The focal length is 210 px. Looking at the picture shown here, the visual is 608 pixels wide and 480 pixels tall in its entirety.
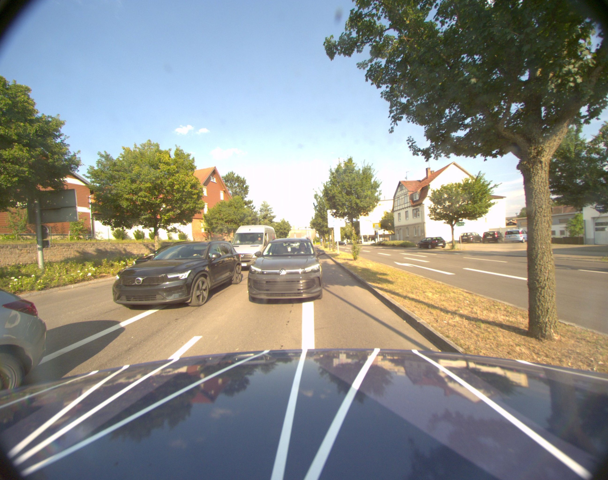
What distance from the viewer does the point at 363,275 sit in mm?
8713

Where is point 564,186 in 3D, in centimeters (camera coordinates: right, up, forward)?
(1491, 319, 1230)

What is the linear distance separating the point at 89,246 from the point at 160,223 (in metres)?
8.39

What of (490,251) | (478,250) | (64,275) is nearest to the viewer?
(64,275)

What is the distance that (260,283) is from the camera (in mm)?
4745

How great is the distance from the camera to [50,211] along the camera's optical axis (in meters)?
9.26

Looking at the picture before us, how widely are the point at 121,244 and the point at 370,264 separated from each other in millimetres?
22445

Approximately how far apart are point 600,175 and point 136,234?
121 ft

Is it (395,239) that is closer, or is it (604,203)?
(604,203)

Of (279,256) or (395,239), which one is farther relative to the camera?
(395,239)

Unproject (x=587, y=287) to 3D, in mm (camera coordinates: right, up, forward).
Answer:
(8321, -1338, 6303)

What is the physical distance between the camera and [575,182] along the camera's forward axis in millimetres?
11596

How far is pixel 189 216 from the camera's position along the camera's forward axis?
17.3 metres

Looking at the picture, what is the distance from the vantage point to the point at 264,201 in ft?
171

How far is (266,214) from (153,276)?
155 feet

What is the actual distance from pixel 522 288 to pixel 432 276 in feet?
8.79

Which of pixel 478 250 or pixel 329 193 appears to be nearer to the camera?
pixel 329 193

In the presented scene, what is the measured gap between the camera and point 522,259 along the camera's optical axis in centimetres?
1341

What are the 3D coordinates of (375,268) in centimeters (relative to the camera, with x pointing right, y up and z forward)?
(356, -131, 1081)

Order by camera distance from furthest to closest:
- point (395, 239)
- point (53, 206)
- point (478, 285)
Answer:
point (395, 239), point (53, 206), point (478, 285)

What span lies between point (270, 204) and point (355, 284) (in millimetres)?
46903

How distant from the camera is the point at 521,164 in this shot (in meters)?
2.65

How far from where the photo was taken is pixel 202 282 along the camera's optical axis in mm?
5488
